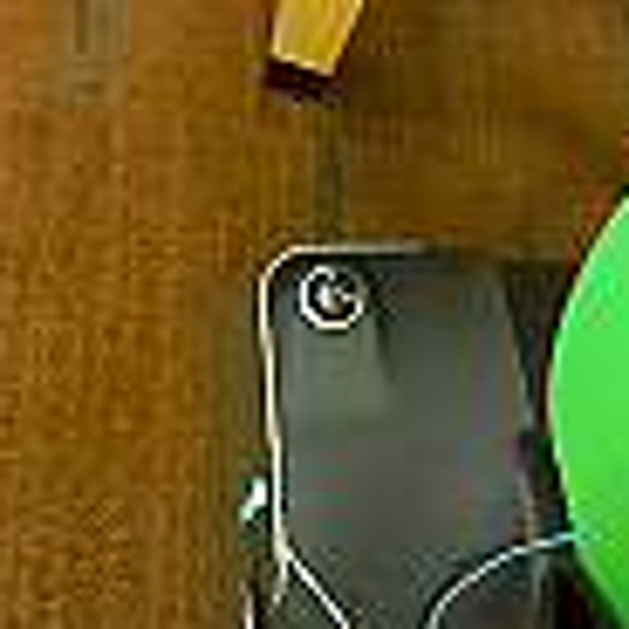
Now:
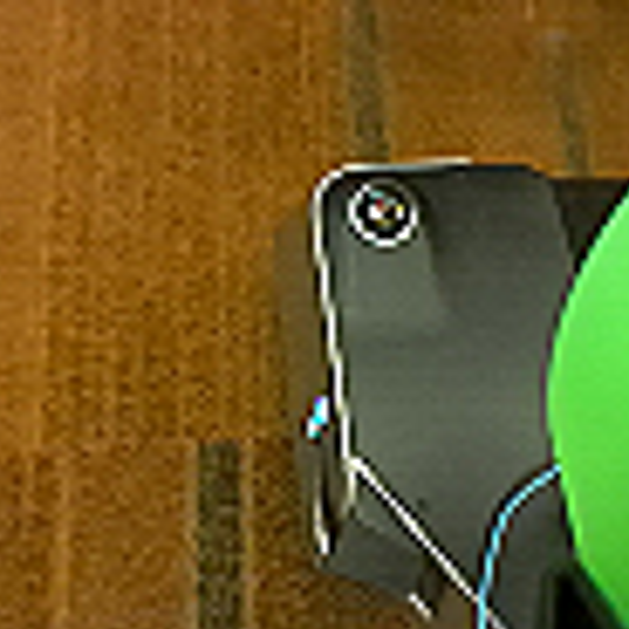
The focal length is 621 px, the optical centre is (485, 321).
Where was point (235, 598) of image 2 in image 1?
out of view
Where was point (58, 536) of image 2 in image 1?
out of view
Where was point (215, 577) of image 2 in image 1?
out of view
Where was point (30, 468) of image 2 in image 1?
out of view
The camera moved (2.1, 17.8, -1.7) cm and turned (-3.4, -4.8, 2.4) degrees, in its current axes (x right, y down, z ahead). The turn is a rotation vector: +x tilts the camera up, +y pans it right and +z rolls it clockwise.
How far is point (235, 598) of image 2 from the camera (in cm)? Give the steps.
Same point in image 1: out of view, so can't triangulate
Estimated depth ≈ 68.1 cm
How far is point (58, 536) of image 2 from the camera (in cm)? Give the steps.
Same point in image 1: out of view, so can't triangulate
Estimated depth ≈ 64.0 cm
